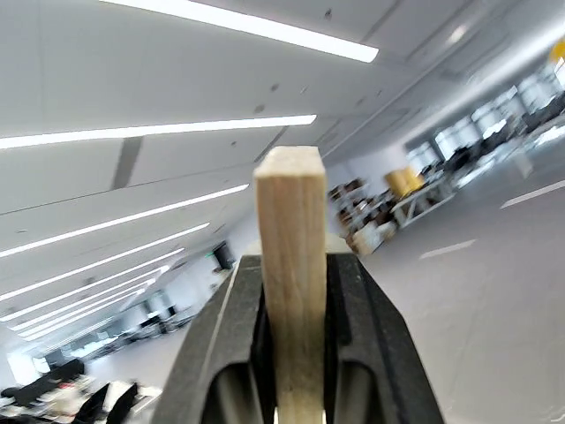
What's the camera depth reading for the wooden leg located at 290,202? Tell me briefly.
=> Looks like 5.8 cm.
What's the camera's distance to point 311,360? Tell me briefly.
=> About 6.8 cm.
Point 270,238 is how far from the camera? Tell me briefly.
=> Somewhere near 6.0 cm.
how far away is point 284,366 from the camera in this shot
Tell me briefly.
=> 6.9 cm, roughly.
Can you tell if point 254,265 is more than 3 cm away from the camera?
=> Yep
